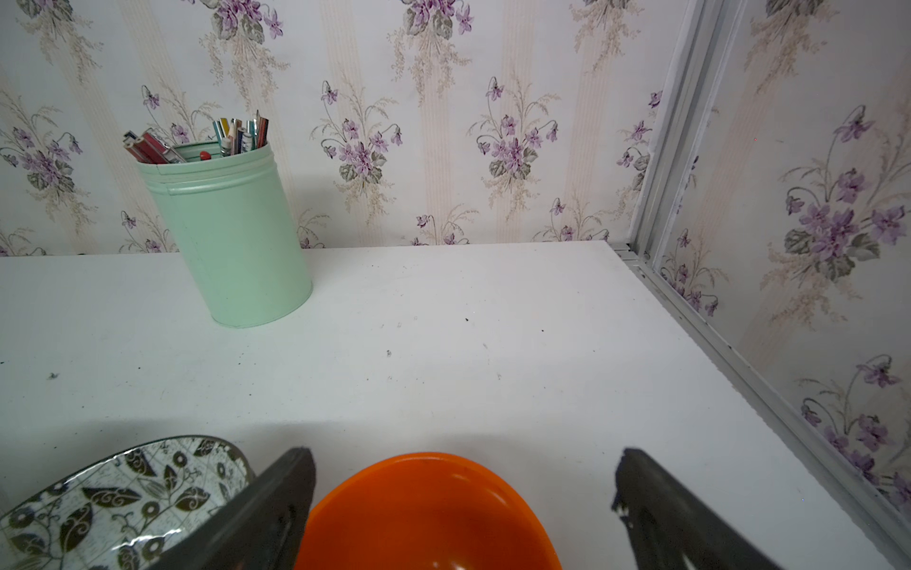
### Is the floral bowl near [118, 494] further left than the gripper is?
yes

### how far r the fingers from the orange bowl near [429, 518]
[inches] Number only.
3.4

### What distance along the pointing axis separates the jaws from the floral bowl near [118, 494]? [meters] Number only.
0.033

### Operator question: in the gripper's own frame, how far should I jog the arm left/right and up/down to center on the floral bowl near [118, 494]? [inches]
left: 6.6, down: 2.7

